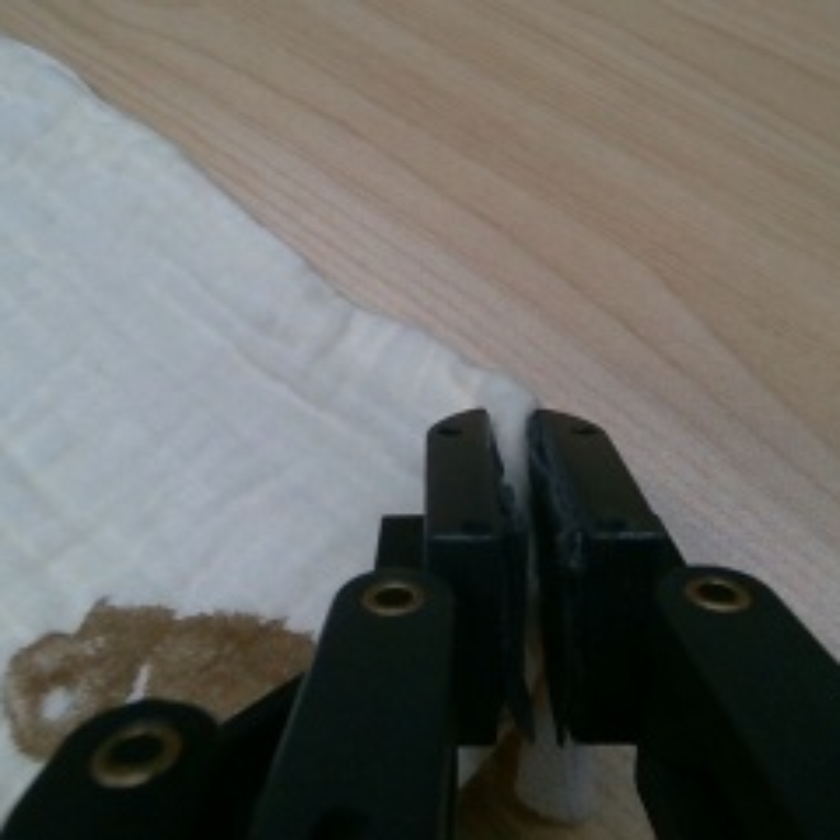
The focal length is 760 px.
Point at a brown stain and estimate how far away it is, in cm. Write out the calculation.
Location: (208, 659)
Edges: (1, 697), (288, 631)
Apparent span = √((288 - 1)² + (697 - 631)²) = 294 px
Actual span ≈ 4.3 cm
Distance from the camera = focal length × actual span / apparent span = 760 × 4.3 / 294 = 11.1 cm
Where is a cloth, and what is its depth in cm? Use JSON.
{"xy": [68, 421], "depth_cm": 12.9}
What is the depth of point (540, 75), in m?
0.164
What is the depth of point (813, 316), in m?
0.133
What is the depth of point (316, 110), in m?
0.162
